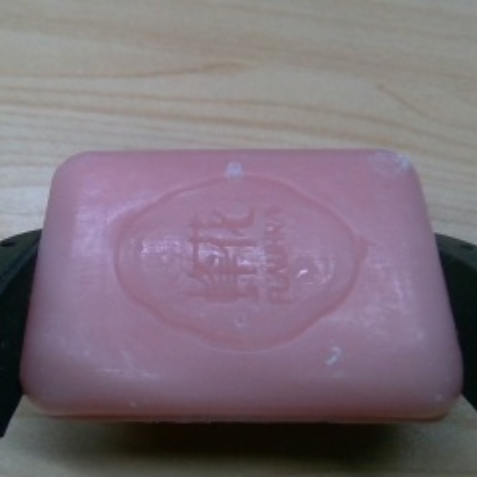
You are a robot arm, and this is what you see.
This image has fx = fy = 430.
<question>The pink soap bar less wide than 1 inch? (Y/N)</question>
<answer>N</answer>
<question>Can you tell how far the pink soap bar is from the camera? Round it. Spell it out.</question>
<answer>Three inches</answer>
